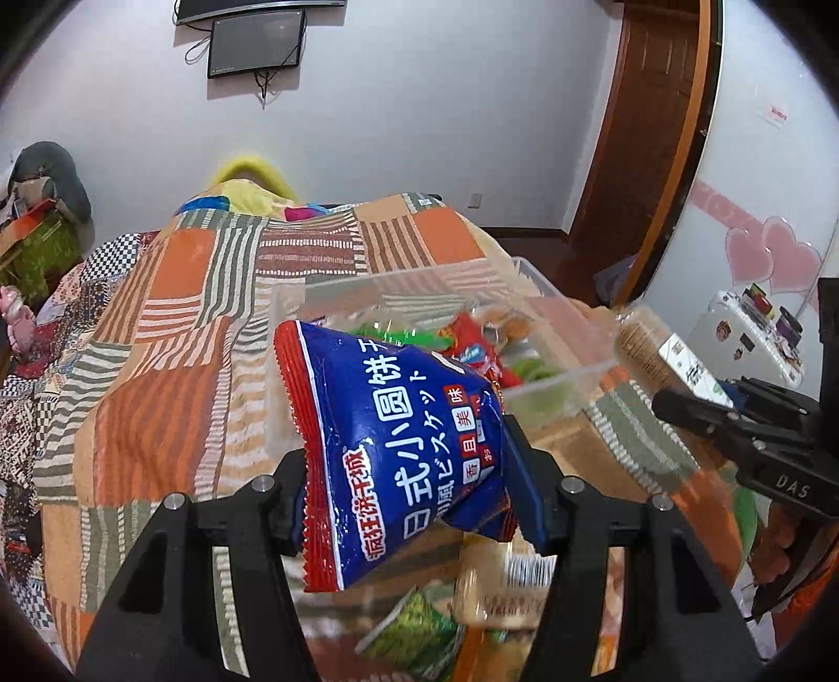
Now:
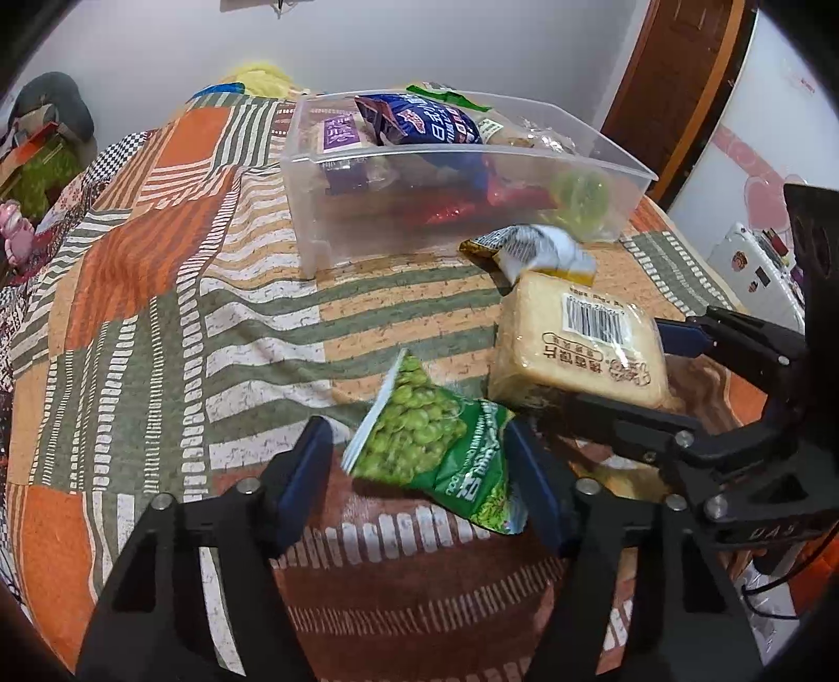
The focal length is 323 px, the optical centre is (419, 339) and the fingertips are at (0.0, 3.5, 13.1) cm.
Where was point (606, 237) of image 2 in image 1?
[569, 411]
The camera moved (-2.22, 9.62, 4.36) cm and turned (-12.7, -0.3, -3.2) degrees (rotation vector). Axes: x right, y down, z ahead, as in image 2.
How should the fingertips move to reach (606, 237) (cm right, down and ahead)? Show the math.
Match in image 1: (569, 411)
Lens distortion: too large to triangulate
Estimated depth ~ 21.8 cm
Right of the camera ~ 14.9 cm
Down from the camera ~ -8.1 cm
From the fingertips = (right, down, depth) - fingertips = (14.9, -8.1, 21.8) - (0.0, 3.5, 13.1) = (14.9, -11.6, 8.7) cm
Would closing now pinch that exact spot? no
